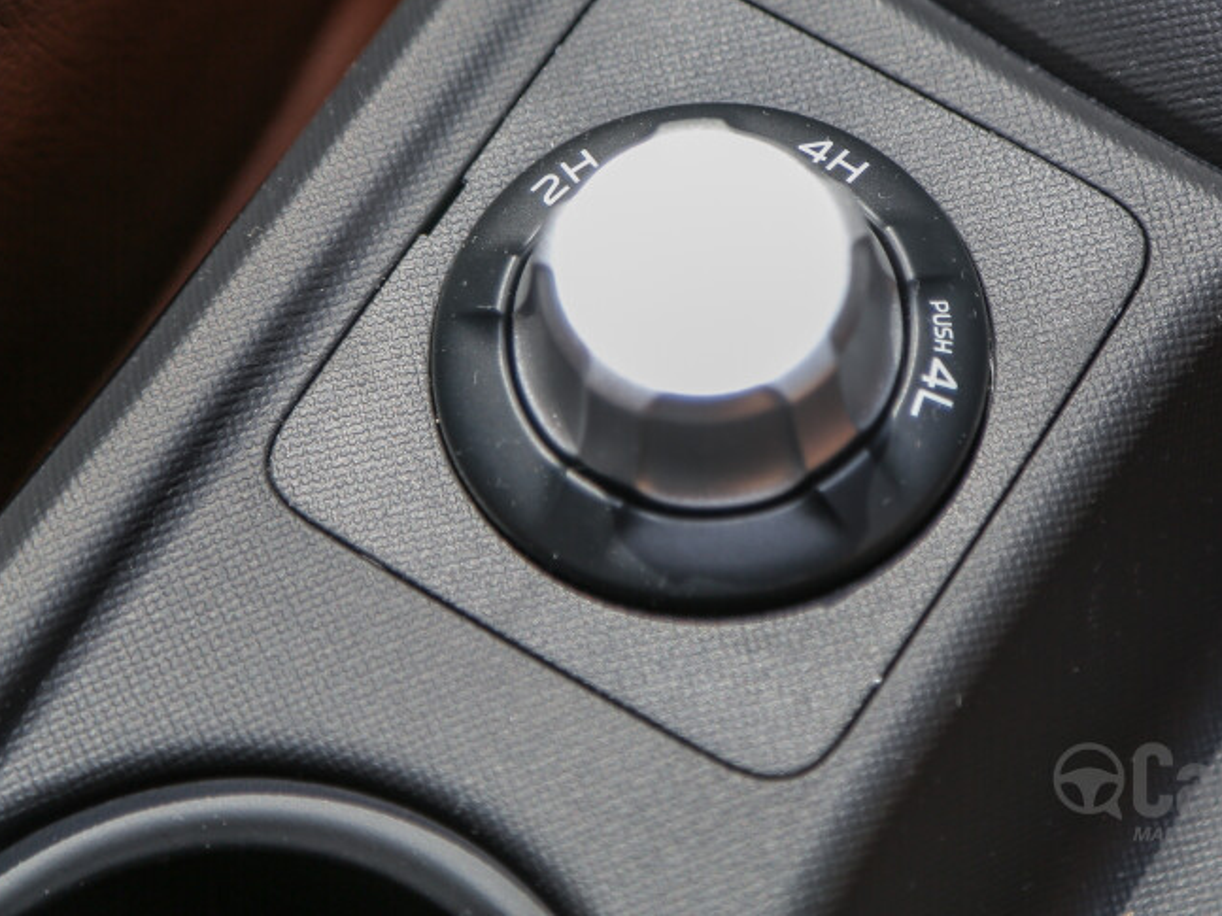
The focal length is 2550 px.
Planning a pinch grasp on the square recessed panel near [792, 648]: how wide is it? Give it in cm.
7.6 centimetres
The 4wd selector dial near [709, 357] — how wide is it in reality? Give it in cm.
6.2 centimetres
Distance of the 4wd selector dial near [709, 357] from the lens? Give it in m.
0.268 metres
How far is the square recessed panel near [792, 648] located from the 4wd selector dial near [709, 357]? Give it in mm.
38 millimetres
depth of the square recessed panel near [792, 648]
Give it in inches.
11.2 inches
